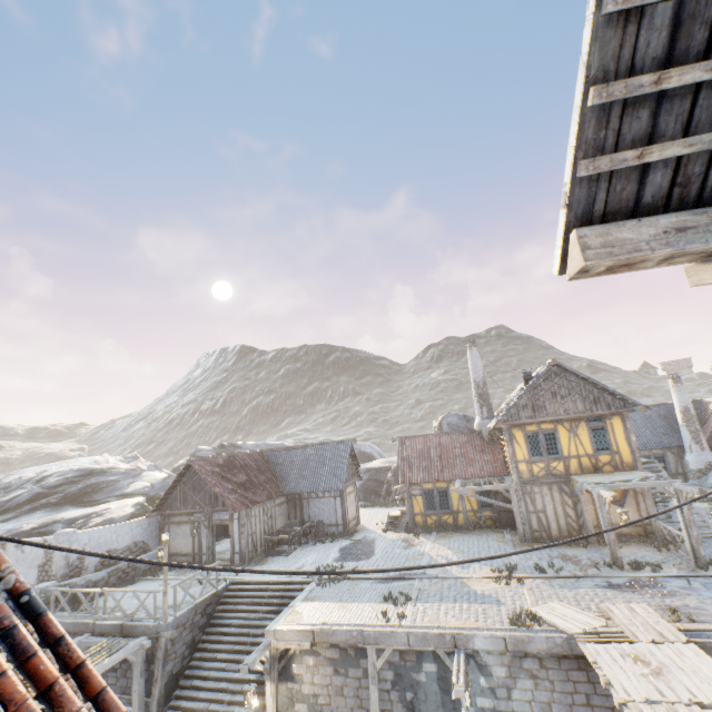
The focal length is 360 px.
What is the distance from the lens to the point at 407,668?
434 inches

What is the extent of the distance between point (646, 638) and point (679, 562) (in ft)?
22.9

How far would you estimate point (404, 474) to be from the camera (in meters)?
23.4

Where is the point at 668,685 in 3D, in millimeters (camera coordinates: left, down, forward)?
(-6646, 7025, 7582)

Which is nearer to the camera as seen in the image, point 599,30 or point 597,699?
point 599,30

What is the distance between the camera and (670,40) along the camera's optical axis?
1.81m

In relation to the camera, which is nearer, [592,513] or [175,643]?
[175,643]

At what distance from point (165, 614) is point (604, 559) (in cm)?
1798

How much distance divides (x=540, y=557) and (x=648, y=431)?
18.2 metres

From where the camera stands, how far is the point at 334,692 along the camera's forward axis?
1140 centimetres

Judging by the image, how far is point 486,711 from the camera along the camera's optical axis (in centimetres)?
1012

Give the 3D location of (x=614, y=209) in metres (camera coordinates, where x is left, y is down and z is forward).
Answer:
(-1.60, -0.91, 2.21)

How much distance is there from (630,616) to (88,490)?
36.7m

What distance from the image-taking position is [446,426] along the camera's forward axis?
31750mm

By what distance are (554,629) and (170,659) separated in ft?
45.4

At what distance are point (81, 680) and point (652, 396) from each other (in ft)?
325

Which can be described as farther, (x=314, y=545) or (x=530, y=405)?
(x=314, y=545)

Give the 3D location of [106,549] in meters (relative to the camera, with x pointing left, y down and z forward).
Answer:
(13.34, 10.31, 19.02)

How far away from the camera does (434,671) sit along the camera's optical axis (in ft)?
35.4

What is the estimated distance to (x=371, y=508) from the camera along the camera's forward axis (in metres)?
31.1

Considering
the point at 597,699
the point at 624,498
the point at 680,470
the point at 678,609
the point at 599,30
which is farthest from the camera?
the point at 680,470

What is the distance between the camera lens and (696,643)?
9156 millimetres

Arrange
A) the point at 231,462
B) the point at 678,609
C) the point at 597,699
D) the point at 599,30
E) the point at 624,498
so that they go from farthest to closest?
the point at 231,462 → the point at 624,498 → the point at 678,609 → the point at 597,699 → the point at 599,30
